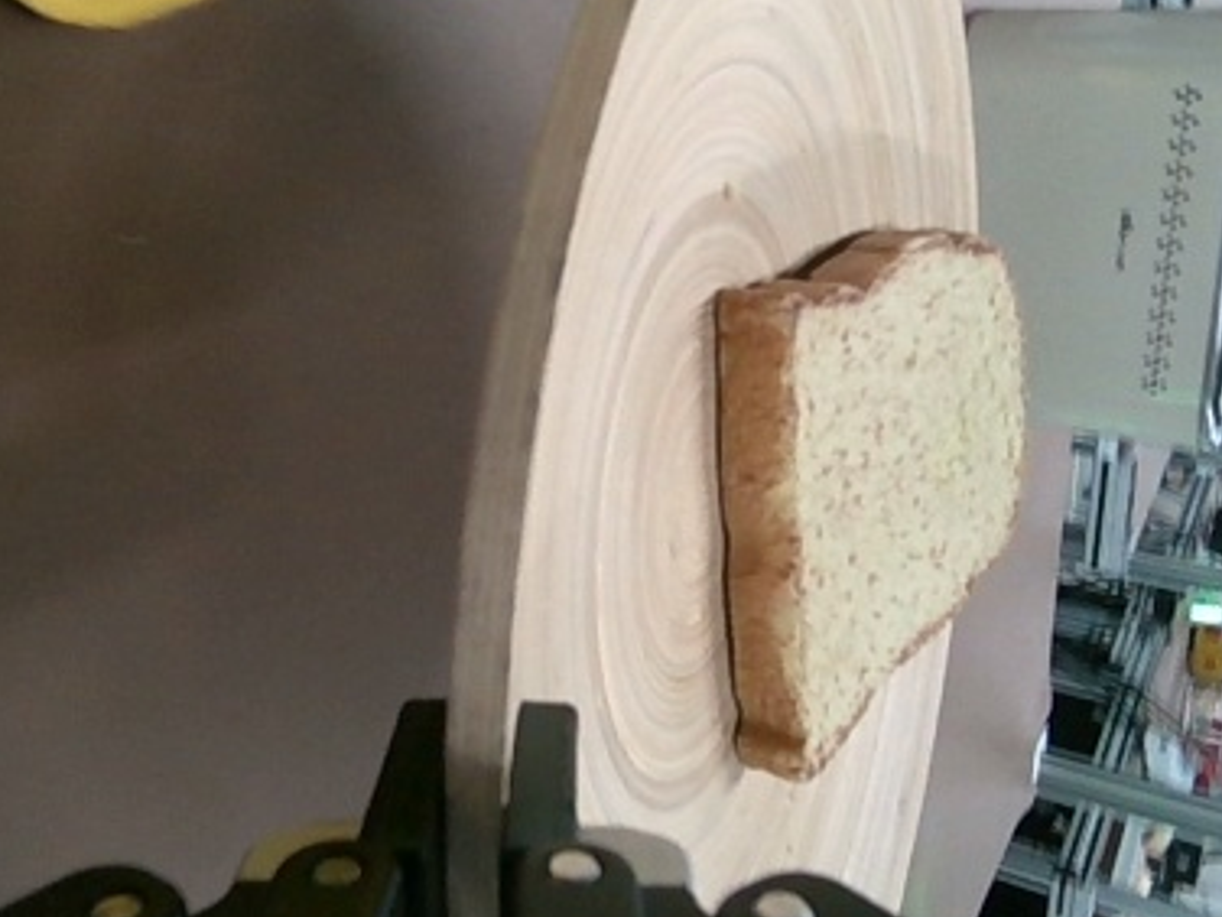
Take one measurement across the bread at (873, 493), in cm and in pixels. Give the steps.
True size ≈ 9.7 cm
Edges: (866, 236), (879, 684)
Size in pixels = √((879 - 866)² + (684 - 236)²) = 448 px
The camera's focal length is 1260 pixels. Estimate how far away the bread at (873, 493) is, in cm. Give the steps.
Distance = focal length · true size / size in pixels = 1260 · 9.7 / 448 = 27.3 cm
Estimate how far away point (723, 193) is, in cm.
22.8
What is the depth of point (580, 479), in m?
0.20
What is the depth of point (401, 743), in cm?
14.9
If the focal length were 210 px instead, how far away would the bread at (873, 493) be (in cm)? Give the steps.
Distance = focal length · true size / size in pixels = 210 · 9.7 / 448 = 4.5 cm
